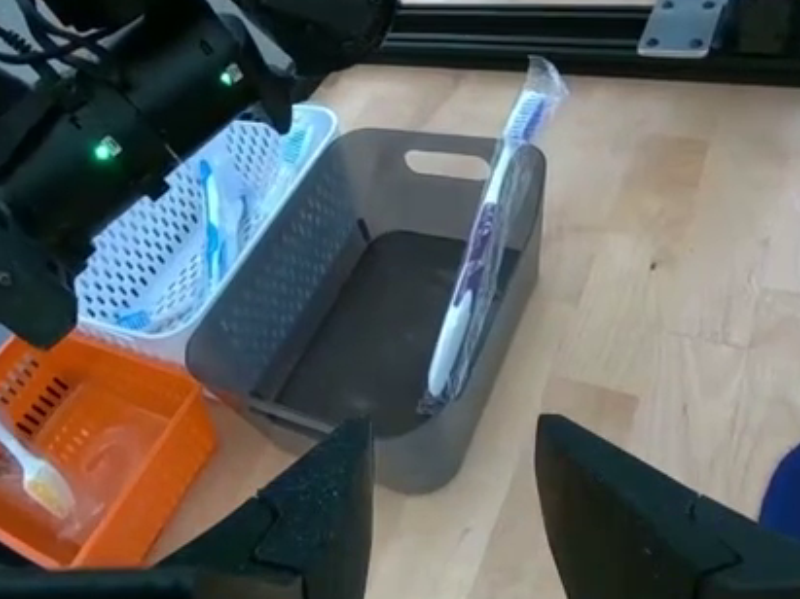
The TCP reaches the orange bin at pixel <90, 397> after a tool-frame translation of 20.8 centimeters to the left, 12.8 centimeters down and 27.2 centimeters forward.
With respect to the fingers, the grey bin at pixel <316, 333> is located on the left.
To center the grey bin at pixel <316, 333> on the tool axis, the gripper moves 6.0 centimeters to the left and 8.7 centimeters down.
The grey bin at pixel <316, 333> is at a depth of 40.6 centimeters.
